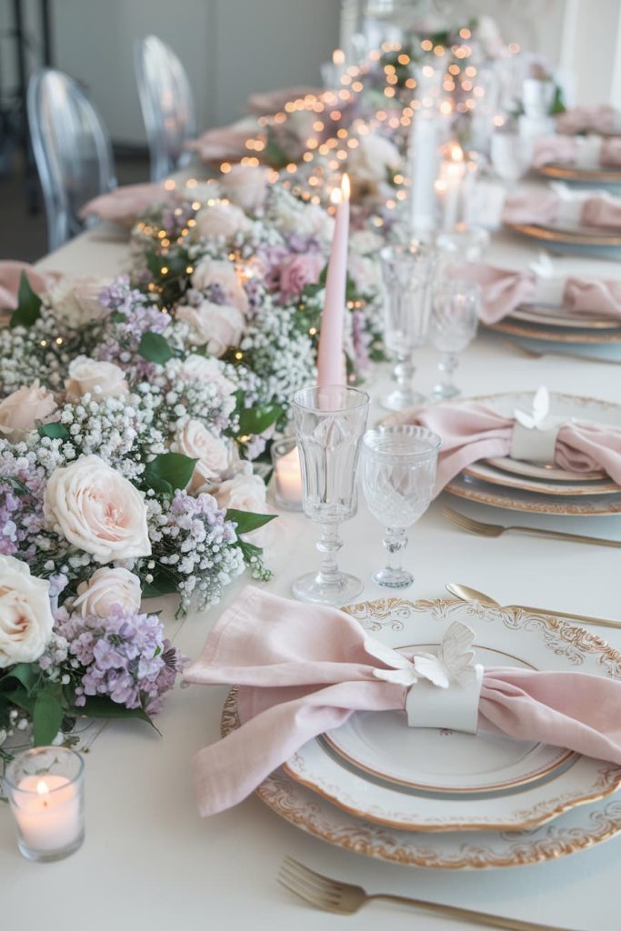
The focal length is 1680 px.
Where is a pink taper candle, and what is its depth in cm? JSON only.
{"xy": [335, 294], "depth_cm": 153.9}
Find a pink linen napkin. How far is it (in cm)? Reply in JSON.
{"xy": [127, 202], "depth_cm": 253.8}
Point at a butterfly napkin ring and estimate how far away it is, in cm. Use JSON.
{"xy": [436, 681], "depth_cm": 124.0}
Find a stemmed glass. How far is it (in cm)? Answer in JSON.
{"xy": [330, 479], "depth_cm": 138.6}
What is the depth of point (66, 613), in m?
1.267
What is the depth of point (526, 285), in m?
2.068
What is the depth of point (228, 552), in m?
1.394
